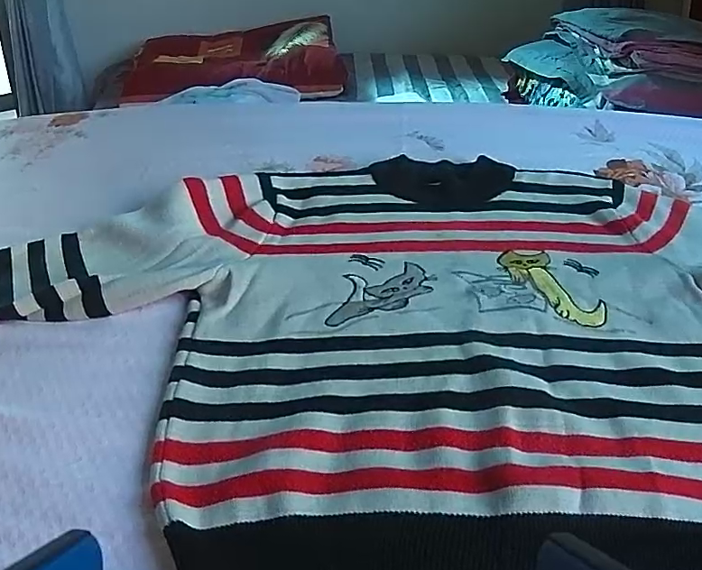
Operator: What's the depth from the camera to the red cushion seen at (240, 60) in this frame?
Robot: 187.2 cm
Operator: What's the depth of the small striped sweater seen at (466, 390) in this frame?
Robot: 45.7 cm
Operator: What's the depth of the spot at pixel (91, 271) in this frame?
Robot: 59.6 cm
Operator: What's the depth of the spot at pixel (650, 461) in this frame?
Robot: 40.1 cm
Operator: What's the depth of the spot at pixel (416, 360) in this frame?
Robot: 48.6 cm
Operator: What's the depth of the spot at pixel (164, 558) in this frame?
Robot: 35.1 cm
